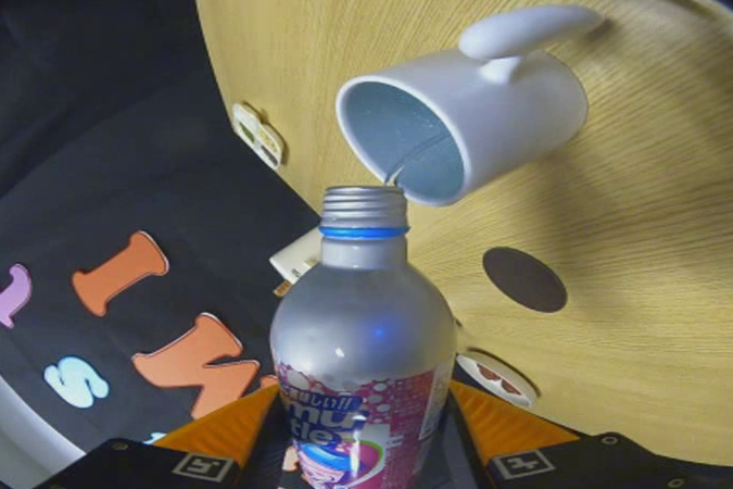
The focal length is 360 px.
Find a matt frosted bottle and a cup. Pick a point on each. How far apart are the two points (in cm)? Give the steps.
Matt frosted bottle: at (363, 337), depth ~ 9.3 cm
Cup: at (484, 114), depth ~ 10.9 cm
Difference in the image plane ~ 9.3 cm
Depth difference = 10.9 - 9.3 = 1.6 cm
Distance = sqrt(difference in the image plane**2 + depth difference**2) = sqrt(9.3**2 + 1.6**2) = 9.4 cm
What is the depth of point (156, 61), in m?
0.645
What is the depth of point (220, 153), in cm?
77.1
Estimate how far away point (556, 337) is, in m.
0.321
